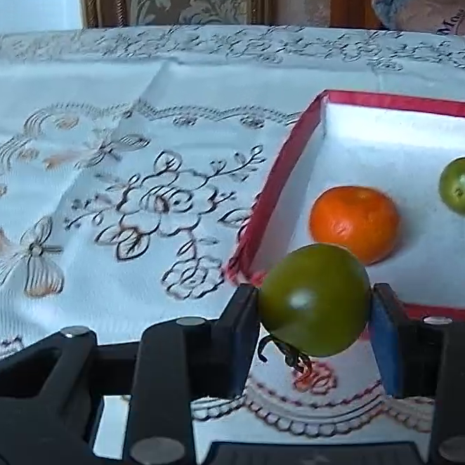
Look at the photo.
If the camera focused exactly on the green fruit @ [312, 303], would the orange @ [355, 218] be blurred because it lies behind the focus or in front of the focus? Behind the focus
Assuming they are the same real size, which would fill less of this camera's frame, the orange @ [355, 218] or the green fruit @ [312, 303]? The orange
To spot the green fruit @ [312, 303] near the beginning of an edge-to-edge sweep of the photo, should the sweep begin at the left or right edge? Right
